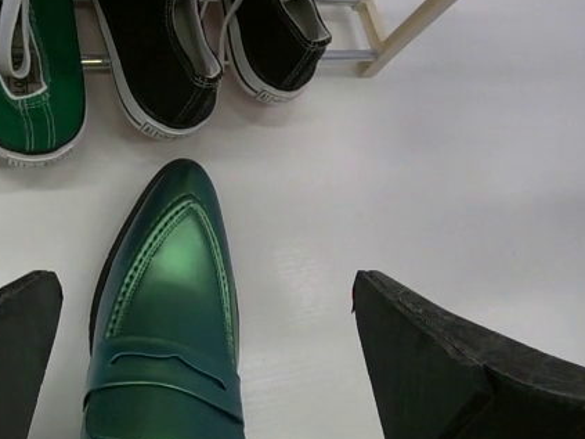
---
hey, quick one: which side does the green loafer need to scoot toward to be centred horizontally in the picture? right
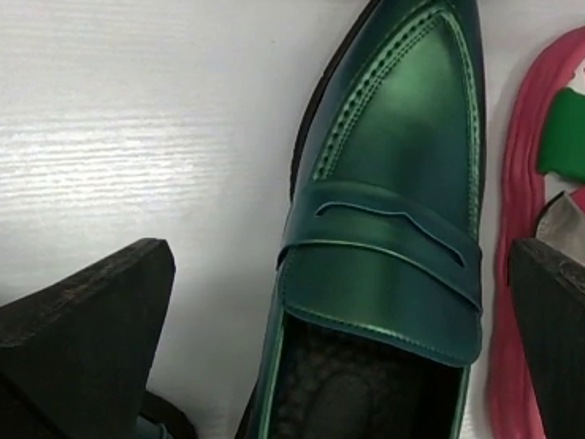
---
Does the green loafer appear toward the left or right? right
